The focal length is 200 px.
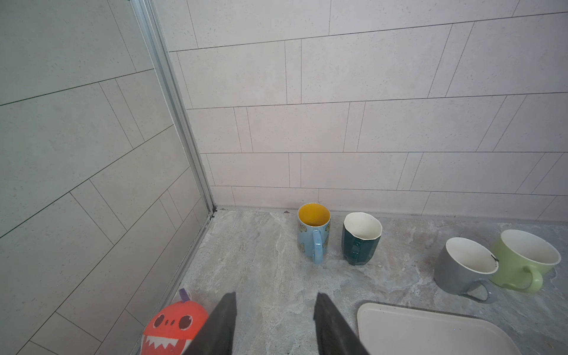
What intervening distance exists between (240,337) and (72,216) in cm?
37.8

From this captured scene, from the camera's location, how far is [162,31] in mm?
476

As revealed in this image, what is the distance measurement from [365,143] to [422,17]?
10.23 inches

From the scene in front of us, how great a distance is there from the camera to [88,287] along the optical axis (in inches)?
14.37

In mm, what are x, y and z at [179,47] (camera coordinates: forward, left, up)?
(489, 235, 327)

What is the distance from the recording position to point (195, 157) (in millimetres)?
633

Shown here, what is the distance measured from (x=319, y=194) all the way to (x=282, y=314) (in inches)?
14.29

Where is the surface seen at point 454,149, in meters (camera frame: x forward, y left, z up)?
(0.527, -0.479, 0.097)

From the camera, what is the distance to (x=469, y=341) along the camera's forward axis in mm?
374

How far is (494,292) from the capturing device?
35.9 centimetres

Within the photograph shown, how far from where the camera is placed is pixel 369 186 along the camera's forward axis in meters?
0.630

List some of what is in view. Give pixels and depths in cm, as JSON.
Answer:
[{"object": "red plush toy", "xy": [175, 325], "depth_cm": 35.0}]

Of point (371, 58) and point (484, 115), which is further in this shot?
point (484, 115)

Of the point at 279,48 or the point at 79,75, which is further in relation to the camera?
the point at 279,48

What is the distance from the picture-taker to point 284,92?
1.678 ft

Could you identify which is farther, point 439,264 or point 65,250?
point 439,264

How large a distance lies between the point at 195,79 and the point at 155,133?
168mm

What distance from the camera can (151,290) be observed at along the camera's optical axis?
51.0cm
